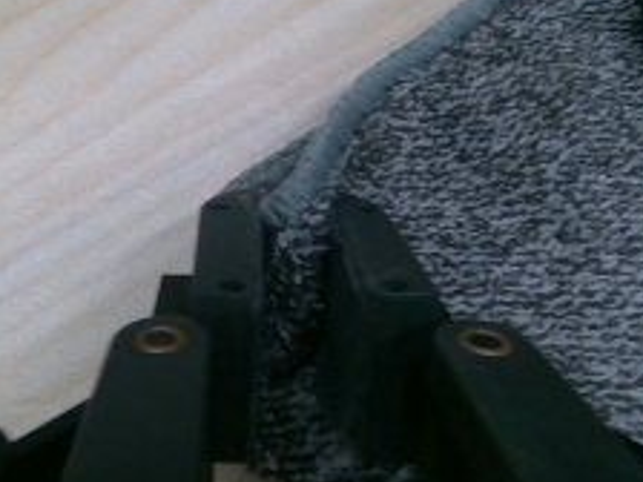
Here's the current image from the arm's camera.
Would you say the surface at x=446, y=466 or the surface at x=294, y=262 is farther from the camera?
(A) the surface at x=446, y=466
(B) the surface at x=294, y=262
B
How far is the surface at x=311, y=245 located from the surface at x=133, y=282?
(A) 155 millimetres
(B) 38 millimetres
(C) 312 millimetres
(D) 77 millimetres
B
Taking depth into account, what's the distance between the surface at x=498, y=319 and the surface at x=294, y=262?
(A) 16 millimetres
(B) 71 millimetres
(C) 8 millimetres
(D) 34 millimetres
D
